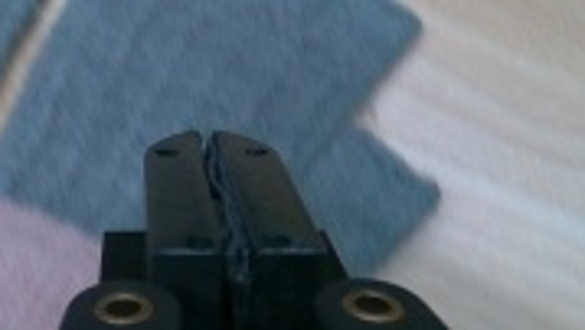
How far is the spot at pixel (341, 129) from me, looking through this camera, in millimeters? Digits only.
192
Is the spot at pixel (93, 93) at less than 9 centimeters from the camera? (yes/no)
no
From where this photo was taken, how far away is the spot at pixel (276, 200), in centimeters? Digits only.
8.6
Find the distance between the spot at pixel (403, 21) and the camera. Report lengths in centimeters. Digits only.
20.3
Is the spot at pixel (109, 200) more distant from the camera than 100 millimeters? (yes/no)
yes
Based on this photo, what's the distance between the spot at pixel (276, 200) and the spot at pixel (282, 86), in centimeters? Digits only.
10.9
